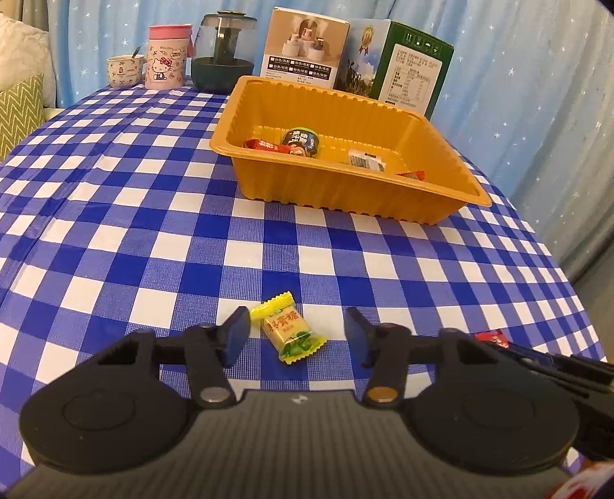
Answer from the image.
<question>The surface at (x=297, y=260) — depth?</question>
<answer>21.8 cm</answer>
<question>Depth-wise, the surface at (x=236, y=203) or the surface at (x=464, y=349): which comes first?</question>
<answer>The surface at (x=464, y=349)</answer>
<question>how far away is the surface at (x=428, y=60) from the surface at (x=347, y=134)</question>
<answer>19.6 cm</answer>
